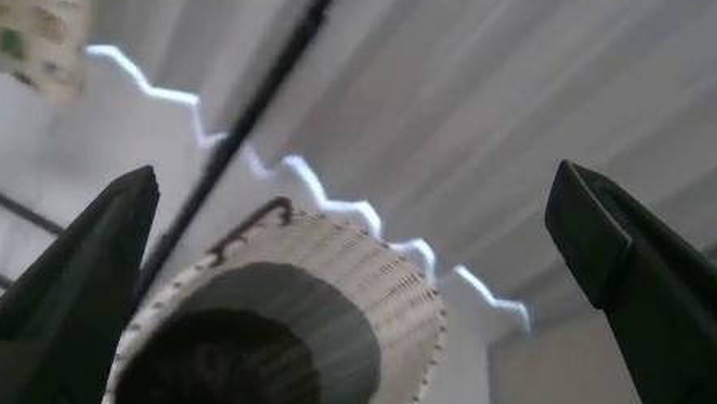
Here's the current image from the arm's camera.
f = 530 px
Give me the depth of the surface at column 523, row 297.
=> approximately 64.5 inches
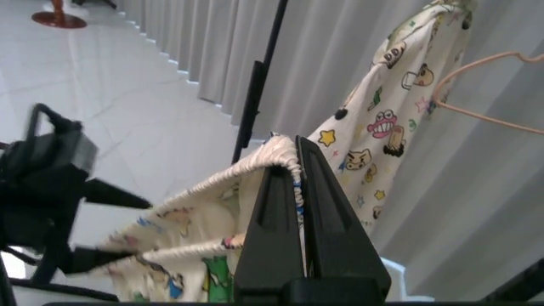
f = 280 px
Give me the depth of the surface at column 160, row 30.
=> approximately 97.8 inches
